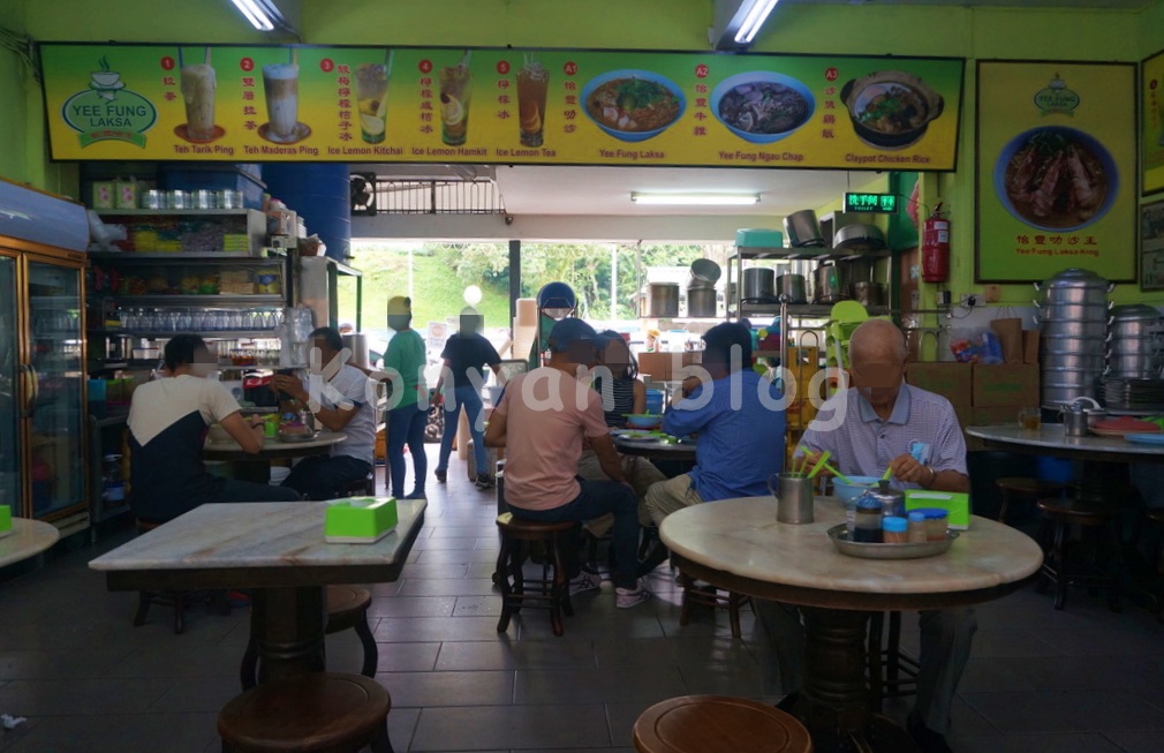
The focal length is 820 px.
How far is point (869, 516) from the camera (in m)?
2.154
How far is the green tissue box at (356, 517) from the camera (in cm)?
235.2
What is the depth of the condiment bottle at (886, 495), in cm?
222.3
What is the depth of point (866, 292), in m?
7.633
